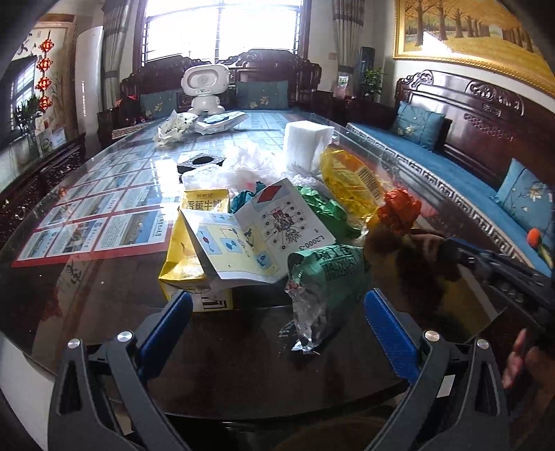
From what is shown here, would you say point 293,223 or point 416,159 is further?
point 416,159

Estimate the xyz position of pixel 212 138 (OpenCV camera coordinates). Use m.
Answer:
(-0.180, -0.255, 0.528)

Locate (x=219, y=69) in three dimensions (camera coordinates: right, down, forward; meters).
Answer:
(-0.296, -0.809, 0.812)

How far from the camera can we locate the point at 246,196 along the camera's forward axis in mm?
195

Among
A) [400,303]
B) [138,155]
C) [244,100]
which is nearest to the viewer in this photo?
[400,303]

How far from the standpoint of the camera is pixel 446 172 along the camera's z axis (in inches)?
31.29

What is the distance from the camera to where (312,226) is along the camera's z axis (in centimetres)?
15.2

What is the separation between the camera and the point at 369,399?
9.6cm

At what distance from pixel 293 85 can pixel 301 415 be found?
7.746 ft

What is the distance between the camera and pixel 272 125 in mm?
704

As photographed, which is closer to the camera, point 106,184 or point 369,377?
point 369,377

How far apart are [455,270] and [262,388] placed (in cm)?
18.3

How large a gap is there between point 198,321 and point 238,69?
7.675 ft

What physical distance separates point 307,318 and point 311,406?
0.058m

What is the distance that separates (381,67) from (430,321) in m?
2.422

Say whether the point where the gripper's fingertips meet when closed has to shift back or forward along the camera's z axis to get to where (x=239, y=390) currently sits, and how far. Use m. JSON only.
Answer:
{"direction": "back", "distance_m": 0.029}

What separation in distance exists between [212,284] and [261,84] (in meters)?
2.173

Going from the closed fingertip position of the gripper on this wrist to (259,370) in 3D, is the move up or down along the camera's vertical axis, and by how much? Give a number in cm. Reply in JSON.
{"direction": "down", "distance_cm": 5.2}

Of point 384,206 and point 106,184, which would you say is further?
point 106,184

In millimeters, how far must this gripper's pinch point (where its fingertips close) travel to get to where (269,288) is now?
38

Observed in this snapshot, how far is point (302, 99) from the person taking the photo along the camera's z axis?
189.9cm

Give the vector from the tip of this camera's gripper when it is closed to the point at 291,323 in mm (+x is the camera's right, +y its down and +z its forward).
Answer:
(9, 30, 12)

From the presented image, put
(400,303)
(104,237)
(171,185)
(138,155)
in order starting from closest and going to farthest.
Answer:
(400,303) < (104,237) < (171,185) < (138,155)

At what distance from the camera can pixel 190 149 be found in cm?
45.2

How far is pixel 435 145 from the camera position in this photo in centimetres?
113.4

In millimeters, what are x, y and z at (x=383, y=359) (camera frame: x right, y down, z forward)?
(74, 90, 118)

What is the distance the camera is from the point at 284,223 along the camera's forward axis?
156 millimetres
